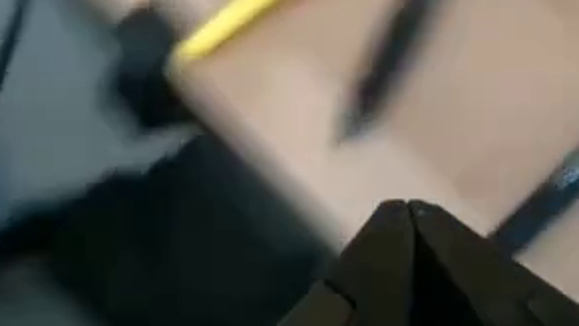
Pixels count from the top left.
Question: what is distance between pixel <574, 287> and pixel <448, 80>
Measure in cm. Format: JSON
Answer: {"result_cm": 7}

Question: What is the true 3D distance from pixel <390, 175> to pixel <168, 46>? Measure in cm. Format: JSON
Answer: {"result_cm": 11}

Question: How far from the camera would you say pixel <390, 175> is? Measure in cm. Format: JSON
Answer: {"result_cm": 22}

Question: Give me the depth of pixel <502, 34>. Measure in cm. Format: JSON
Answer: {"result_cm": 18}

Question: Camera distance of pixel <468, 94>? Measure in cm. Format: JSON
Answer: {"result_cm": 19}

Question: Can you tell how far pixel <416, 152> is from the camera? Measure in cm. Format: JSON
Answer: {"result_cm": 21}

